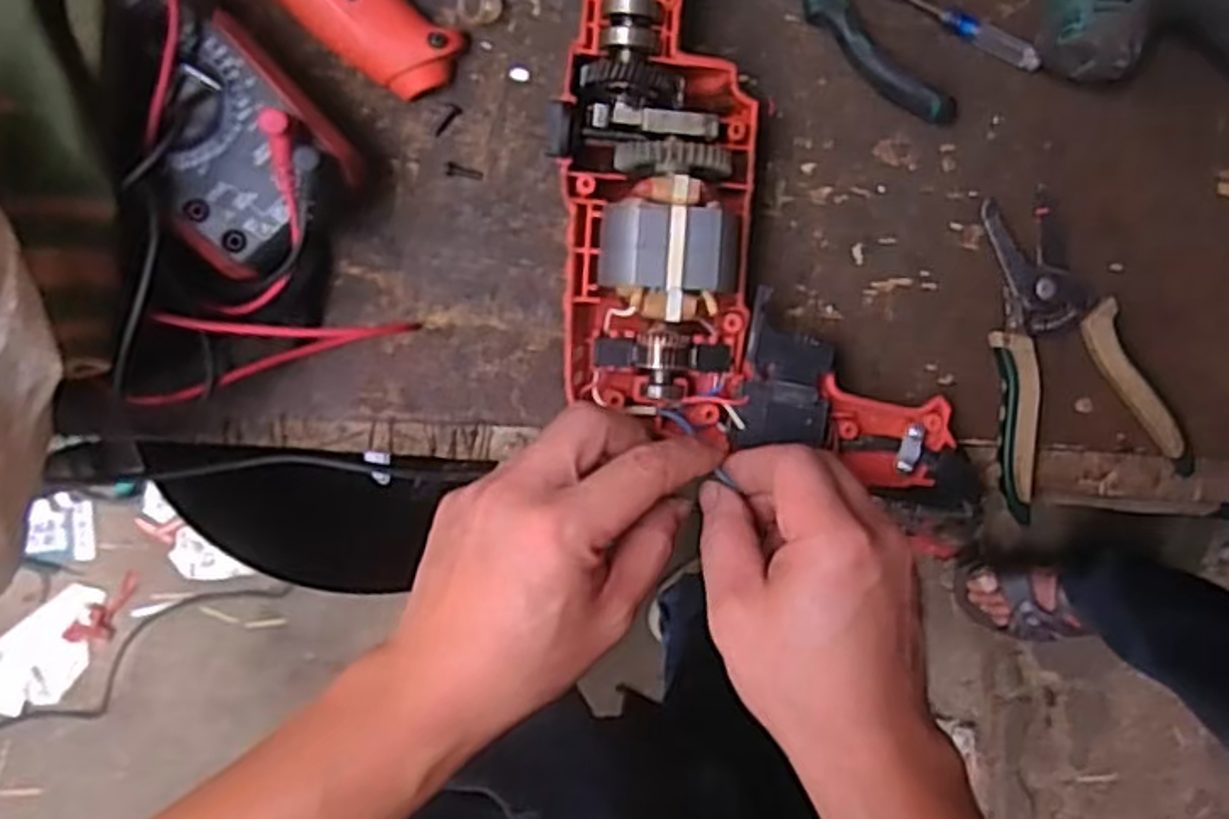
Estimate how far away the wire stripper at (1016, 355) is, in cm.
47.2
